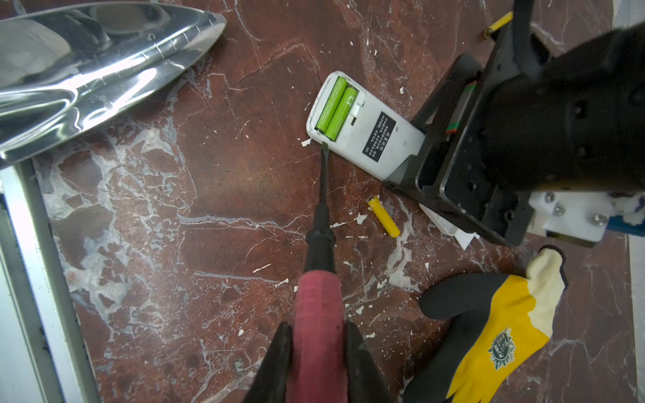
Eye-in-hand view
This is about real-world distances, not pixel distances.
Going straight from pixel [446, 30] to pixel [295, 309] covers 30.4 centimetres.
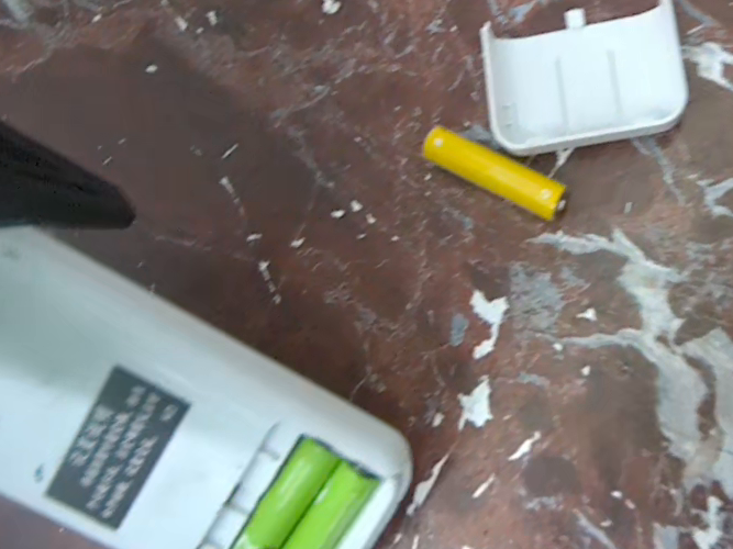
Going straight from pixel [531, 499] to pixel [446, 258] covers 6.5 centimetres.
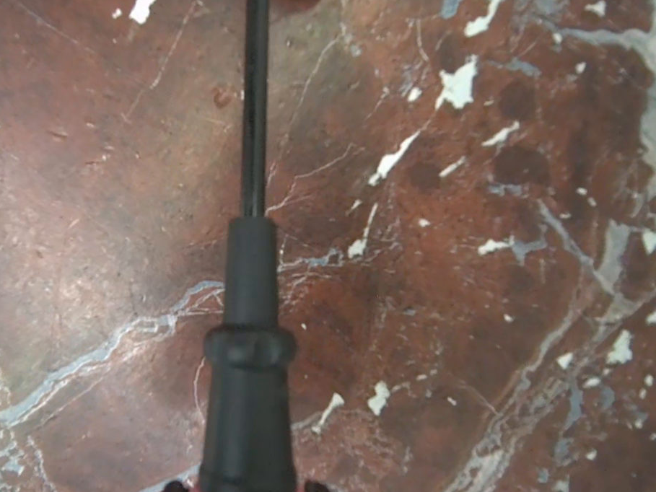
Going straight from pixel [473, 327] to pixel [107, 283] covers 10.1 centimetres.
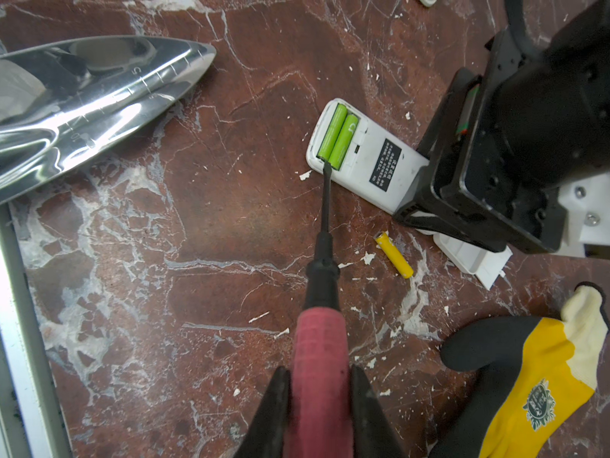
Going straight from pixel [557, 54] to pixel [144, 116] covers 20.6 centimetres.
